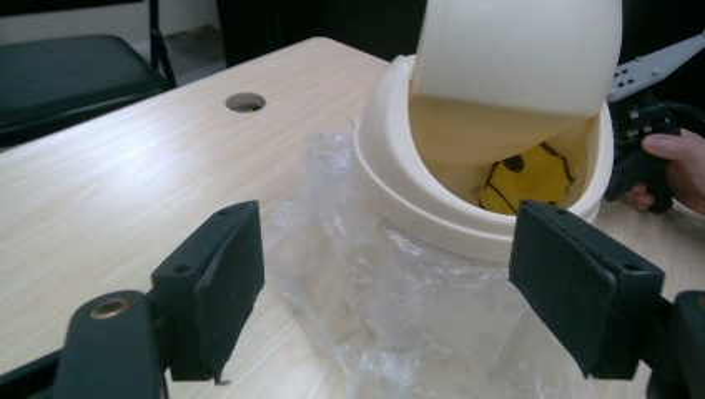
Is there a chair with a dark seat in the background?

Yes, at the upper left

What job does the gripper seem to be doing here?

Putting something into a bin

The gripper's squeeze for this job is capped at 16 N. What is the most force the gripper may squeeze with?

The gripper may squeeze with at most 16 N.

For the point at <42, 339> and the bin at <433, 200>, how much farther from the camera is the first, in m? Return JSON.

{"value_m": 0.084}

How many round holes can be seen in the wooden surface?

One hole

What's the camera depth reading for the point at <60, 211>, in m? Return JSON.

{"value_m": 0.319}

